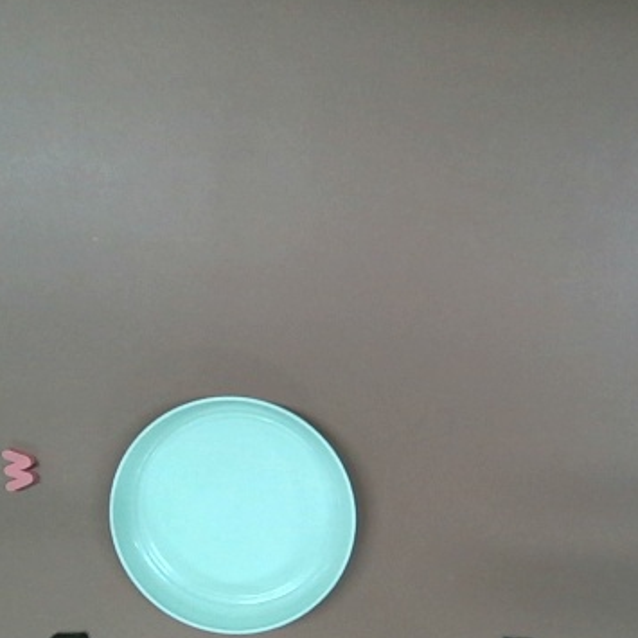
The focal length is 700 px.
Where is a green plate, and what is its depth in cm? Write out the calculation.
Location: (232, 514)
Endpoints: (110, 515), (356, 515)
Apparent span = 356 - 110 = 246 px
True span ≈ 20.0 cm
Distance from the camera = focal length × true span / apparent span = 700 × 20.0 / 246 = 56.9 cm
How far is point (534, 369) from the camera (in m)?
0.555
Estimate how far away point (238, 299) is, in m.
0.556
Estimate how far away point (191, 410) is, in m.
0.556
